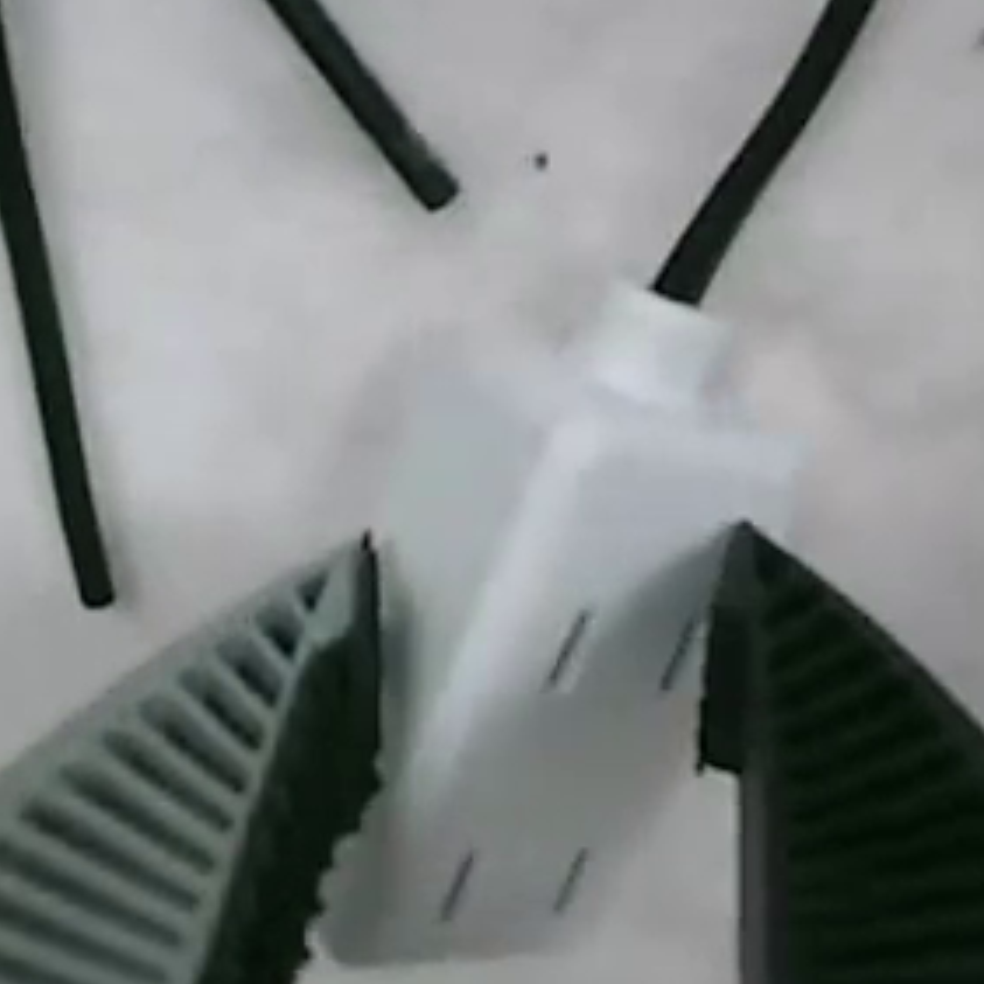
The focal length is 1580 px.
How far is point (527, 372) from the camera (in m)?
0.128
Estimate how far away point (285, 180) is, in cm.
13.2
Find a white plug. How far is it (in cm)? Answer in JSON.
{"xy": [569, 492], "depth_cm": 11.9}
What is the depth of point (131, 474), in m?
0.143
